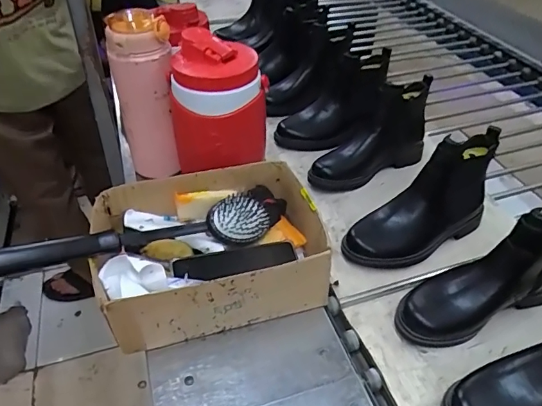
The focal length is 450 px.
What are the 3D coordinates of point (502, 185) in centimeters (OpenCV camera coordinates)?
(42.2, -3.1, 82.7)

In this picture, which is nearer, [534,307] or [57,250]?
[57,250]

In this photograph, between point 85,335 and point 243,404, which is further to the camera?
point 85,335

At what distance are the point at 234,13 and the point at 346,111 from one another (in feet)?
2.092

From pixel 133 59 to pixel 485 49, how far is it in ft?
3.373

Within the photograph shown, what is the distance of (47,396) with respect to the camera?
1.269 m

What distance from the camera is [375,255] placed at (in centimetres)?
67.4

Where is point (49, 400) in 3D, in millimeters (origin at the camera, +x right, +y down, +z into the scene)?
(-618, 550, 1263)

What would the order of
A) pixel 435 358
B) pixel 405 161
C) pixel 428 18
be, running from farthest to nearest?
pixel 428 18
pixel 405 161
pixel 435 358

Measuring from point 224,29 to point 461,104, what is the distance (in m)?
0.638

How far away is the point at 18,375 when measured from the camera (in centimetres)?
129.4

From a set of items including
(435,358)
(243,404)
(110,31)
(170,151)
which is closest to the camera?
(243,404)

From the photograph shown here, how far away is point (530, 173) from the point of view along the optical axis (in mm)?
864

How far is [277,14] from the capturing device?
114.6 centimetres

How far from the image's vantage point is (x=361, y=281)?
675mm

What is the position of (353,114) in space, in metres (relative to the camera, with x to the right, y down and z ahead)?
(0.164, -0.176, 0.900)

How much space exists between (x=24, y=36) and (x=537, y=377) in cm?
109.1

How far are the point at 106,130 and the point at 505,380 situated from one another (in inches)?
30.83

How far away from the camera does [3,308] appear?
145.3 centimetres

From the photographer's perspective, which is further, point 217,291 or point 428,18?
point 428,18

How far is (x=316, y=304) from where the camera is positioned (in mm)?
589

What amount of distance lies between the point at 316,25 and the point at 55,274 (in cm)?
117.1

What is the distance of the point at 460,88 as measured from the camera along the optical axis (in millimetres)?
1077
